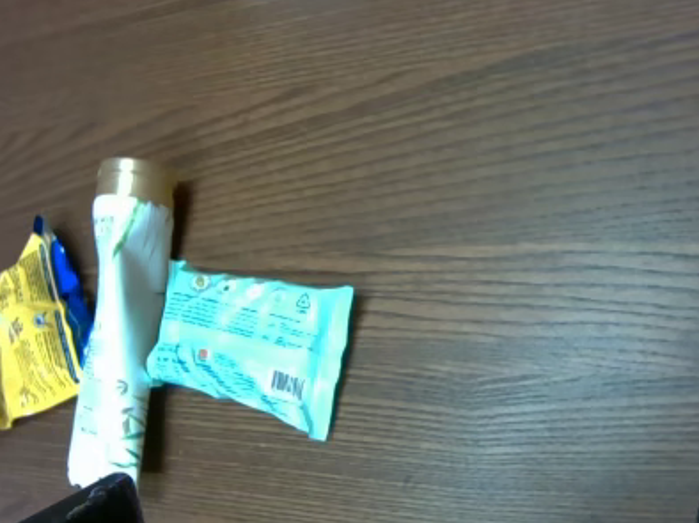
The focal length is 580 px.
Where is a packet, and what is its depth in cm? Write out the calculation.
Position in the image: (252, 332)
Opposite edges: (159, 329), (339, 365)
Apparent size = √((339 - 159)² + (365 - 329)²) = 184 px
Physical size ≈ 11.2 cm
Distance from the camera = focal length × physical size / apparent size = 580 × 11.2 / 184 = 35.3 cm
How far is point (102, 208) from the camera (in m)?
0.354
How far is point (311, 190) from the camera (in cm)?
37.2
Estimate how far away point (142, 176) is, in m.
0.362
